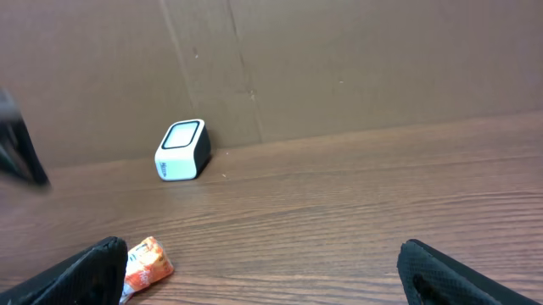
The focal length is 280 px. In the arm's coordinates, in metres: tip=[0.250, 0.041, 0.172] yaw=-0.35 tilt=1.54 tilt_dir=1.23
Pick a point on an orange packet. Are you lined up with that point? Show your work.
Orange packet: pixel (149, 267)
Spot straight below the gripper: below the picture
Offset right in the picture ≈ -0.172 m
Offset up in the picture ≈ 0.150 m
Picture right, in the arm's axes = (cos(yaw), sin(yaw)) = (cos(-0.35), sin(-0.35)) = (0.939, -0.343)
Picture up, in the arm's axes = (-sin(yaw), cos(yaw)) = (0.343, 0.939)
Move = offset right × picture right + offset up × picture up = -0.172 × (0.939, -0.343) + 0.150 × (0.343, 0.939) = (-0.110, 0.200) m
New position = tip + move = (0.250, 0.041) + (-0.110, 0.200) = (0.140, 0.241) m
Distance to move = √((-0.110)² + 0.200²) = 0.228 m
Lined up (within 0.02 m)? 0.228 ≥ 0.02, so no
